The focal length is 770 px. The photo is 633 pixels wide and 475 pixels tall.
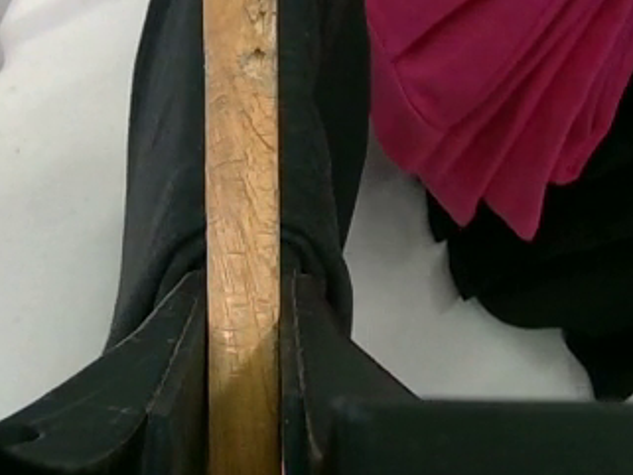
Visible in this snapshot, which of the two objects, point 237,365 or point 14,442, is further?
point 237,365

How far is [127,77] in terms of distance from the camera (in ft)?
1.85

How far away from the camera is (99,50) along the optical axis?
57.4cm

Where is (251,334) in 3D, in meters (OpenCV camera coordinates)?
(-0.010, 0.014, 0.114)

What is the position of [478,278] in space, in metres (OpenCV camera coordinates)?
(0.105, 0.027, 0.512)

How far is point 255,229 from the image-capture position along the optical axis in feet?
0.37

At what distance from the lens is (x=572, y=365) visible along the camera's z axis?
50.5cm

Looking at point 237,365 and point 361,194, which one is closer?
point 237,365

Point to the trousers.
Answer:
(170,158)

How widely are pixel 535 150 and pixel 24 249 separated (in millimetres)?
308

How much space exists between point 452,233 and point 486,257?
0.03m

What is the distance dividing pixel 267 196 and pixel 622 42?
297 mm

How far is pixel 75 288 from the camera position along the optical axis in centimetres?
46.6

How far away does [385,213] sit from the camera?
542 millimetres

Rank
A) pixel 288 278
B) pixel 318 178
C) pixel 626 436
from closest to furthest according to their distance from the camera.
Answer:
pixel 626 436 < pixel 288 278 < pixel 318 178

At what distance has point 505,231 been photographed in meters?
0.50

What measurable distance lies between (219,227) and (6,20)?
21.10 inches

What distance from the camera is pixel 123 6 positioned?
604 mm
